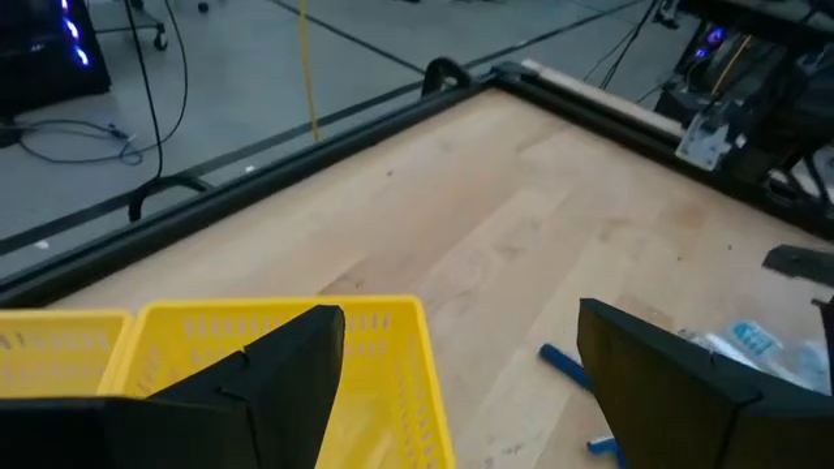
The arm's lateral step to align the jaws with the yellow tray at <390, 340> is 3 centimeters left.
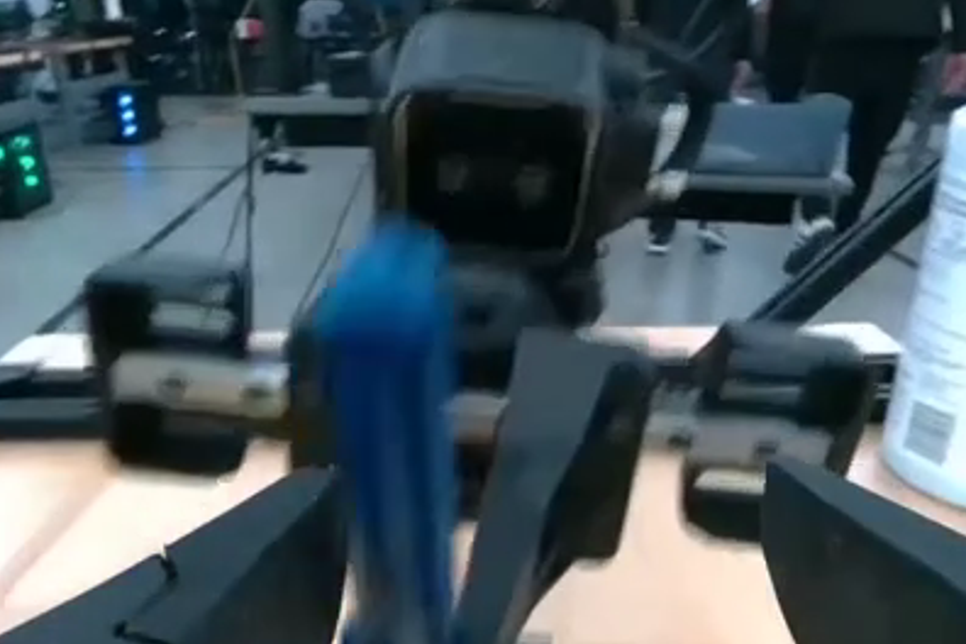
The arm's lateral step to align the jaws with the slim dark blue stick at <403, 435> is 2 centimeters left.
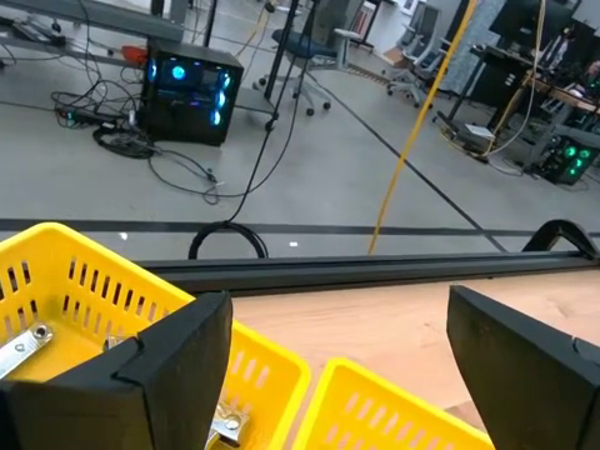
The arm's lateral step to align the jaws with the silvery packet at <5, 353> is 15 centimeters left.
